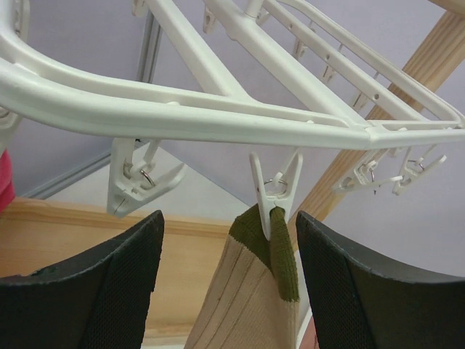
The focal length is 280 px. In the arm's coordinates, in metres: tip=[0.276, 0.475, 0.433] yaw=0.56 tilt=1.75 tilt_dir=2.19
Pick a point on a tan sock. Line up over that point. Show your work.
Tan sock: at (249, 310)
Going straight down, the gripper lands at: (227, 214)
Error right in the picture ≈ 0.035 m
Error up in the picture ≈ -0.020 m
Picture right, in the arm's axes = (cos(yaw), sin(yaw)) = (cos(0.56), sin(0.56)) = (0.847, 0.531)
Picture up, in the arm's axes = (-sin(yaw), cos(yaw)) = (-0.531, 0.847)
Move = error right · picture right + error up · picture up = 0.035 · (0.847, 0.531) + (-0.020) · (-0.531, 0.847) = (0.040, 0.002) m
Goal = tip + move = (0.276, 0.475) + (0.040, 0.002) = (0.316, 0.477) m
Distance to move = √(0.040² + 0.002²) = 0.040 m
Lined up already (within 0.02 m)? 0.040 ≥ 0.02, so no
